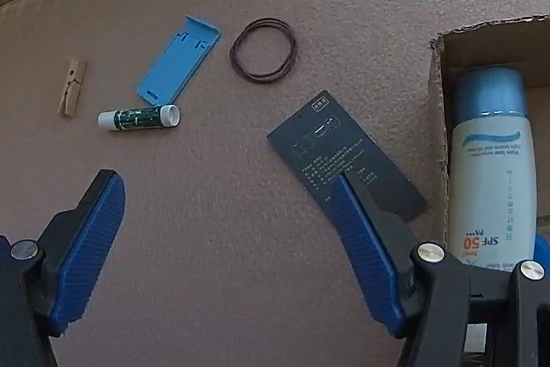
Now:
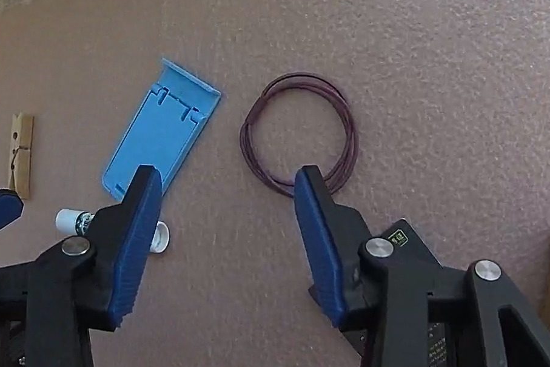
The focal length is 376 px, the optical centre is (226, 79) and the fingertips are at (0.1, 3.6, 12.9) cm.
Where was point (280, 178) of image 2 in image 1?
[253, 73]
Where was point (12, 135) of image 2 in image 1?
[69, 73]
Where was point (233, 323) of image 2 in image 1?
[217, 171]
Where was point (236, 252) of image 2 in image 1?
[222, 121]
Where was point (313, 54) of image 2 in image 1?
[274, 9]
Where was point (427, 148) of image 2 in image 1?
[339, 51]
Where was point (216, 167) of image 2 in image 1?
[213, 71]
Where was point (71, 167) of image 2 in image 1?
[113, 86]
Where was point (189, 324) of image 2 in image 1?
[186, 176]
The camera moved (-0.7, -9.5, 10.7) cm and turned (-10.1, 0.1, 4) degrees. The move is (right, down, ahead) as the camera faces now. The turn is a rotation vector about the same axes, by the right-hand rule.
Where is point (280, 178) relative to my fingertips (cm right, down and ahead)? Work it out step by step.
In image 1: (253, 73)
Lens distortion: small
Corrected for the turn = (253, 73) rotated by (10.1, -0.1, -4) degrees = (250, 4)
Parallax in y = 4 − 178 = -174 px
Pixels from centre = 4 − 79 = -75 px
Depth = (focal length × move down − pixels from centre × move ahead) ÷ parallax = (376 × (-9.5) − (-75) × 10.7) ÷ (-174) = (-3572 − (-802.5)) ÷ (-174) = -2769.5 ÷ (-174) = 15.9 cm
Right of the camera ≈ 2.4 cm
Down from the camera ≈ 4.3 cm
Offset = (right, down, depth) − fingertips = (2.4, 4.3, 15.9) − (0.1, 3.6, 12.9) = (2.3, 0.7, 3.0) cm
Between the fingers? no
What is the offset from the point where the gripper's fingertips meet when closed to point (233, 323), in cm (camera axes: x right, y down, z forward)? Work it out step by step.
In image 1: (217, 171)
Lens distortion: too large to triangulate
Estimated depth ≈ 14.7 cm
Right of the camera ≈ 0.4 cm
Down from the camera ≈ 11.3 cm
Offset = (right, down, depth) − fingertips = (0.4, 11.3, 14.7) − (0.1, 3.6, 12.9) = (0.3, 7.7, 1.8) cm
Between the fingers? no
